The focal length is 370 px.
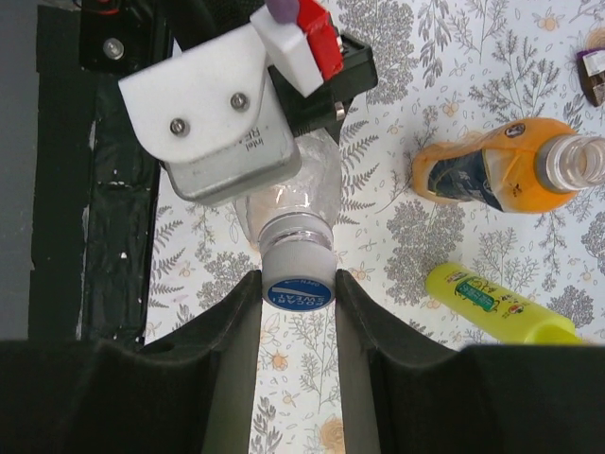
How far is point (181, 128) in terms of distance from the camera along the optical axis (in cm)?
11.1

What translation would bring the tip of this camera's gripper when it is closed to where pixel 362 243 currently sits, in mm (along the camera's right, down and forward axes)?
(68, -5, 267)

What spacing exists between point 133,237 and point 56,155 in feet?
0.375

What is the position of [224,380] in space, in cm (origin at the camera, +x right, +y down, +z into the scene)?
(-1.6, 3.1, 7.6)

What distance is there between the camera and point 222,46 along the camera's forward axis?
0.362 ft

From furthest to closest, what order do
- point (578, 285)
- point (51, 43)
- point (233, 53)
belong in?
point (578, 285) → point (51, 43) → point (233, 53)

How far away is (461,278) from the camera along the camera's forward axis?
371 millimetres

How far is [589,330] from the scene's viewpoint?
44.9cm

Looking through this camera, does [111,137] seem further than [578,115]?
No

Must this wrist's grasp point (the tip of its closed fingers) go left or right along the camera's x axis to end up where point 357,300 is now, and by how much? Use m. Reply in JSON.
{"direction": "right", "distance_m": 0.017}

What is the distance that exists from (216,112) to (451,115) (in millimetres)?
361

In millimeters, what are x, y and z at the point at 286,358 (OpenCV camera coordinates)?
(-18, 147, 426)

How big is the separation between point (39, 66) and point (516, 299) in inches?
19.62

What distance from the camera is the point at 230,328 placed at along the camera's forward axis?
0.087 metres

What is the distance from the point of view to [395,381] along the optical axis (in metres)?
0.054

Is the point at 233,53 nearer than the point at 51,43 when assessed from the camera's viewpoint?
Yes

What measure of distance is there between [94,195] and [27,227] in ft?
0.255

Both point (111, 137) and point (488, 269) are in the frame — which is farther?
point (488, 269)

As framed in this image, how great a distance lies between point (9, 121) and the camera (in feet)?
1.233

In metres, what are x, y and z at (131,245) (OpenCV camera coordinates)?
(-0.186, 0.016, 0.403)

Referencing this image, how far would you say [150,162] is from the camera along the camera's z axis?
39.3 cm

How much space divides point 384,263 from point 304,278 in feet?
0.986

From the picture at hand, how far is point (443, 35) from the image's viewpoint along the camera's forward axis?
0.395 metres

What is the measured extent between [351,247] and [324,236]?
27.3 cm

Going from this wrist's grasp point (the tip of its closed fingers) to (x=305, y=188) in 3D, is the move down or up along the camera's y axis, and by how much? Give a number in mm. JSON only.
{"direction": "up", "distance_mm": 36}

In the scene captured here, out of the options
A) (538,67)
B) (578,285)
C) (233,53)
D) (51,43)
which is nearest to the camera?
(233,53)

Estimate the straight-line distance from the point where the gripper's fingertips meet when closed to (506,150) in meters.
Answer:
0.175
